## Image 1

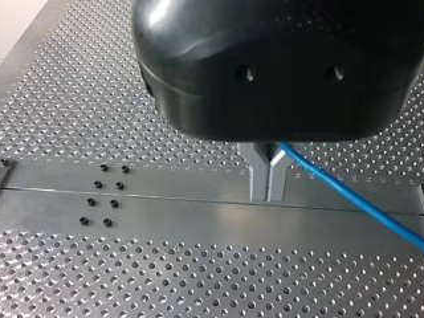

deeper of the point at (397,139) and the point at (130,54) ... the point at (130,54)
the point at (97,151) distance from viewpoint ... 61.0 cm
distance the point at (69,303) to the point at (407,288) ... 38.3 cm
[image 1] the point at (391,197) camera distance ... 53.6 cm
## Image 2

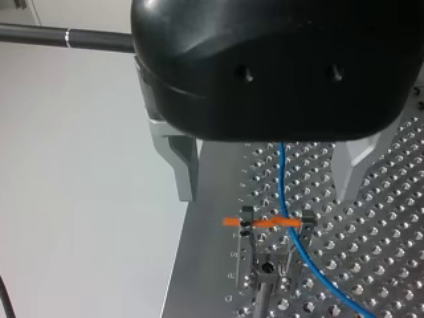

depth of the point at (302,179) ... 40.3 cm
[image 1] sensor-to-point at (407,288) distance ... 45.0 cm
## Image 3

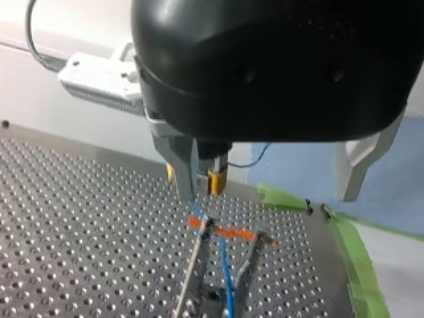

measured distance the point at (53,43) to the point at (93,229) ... 89.7 cm
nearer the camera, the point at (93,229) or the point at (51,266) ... the point at (51,266)
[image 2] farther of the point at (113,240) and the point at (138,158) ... the point at (138,158)
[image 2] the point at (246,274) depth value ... 20.0 cm
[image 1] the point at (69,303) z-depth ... 45.4 cm
